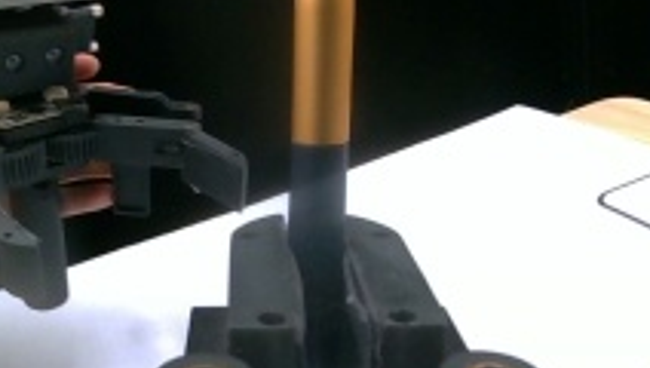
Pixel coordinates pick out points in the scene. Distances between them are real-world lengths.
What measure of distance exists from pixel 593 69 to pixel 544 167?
1.11 m

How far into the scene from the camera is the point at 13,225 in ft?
0.70

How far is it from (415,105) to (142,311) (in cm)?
113.3

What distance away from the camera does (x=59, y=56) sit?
0.28m

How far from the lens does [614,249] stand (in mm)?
389

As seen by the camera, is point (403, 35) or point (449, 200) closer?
point (449, 200)

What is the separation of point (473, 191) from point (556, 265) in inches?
4.37

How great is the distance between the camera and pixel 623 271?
368mm

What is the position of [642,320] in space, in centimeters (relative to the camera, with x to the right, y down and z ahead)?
(15.0, 6.6, 33.1)

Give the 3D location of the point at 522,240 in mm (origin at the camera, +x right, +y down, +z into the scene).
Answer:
(118, 35, 416)

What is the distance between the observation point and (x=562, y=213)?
43.3 cm

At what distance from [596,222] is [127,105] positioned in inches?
11.12

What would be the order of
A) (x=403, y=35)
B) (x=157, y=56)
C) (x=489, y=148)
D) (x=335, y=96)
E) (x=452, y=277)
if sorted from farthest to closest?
(x=403, y=35) → (x=157, y=56) → (x=489, y=148) → (x=452, y=277) → (x=335, y=96)

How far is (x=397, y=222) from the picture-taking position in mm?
465

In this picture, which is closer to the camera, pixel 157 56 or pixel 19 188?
pixel 19 188

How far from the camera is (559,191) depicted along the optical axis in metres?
0.46

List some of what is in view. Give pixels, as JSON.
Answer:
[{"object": "pencil", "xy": [320, 50]}]

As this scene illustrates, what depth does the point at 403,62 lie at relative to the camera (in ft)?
4.72
